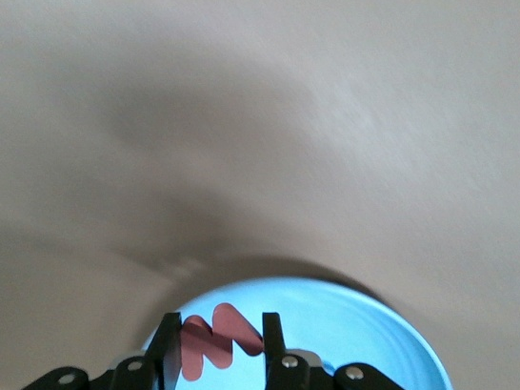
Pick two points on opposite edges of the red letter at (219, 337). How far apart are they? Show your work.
Real size ≈ 3.0 cm
Opposite edges: (181, 353), (251, 325)
Apparent size = √((251 − 181)² + (353 − 325)²) = 75 px
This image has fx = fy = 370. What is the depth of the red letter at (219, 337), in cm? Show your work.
Distance from the camera = focal length × real size / apparent size = 370 × 3.0 / 75 = 14.8 cm
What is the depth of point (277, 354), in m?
0.12
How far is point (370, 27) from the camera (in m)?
0.19
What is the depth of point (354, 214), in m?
0.21
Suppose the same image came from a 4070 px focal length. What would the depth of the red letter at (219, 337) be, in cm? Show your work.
Distance from the camera = focal length × real size / apparent size = 4070 × 3.0 / 75 = 162.8 cm
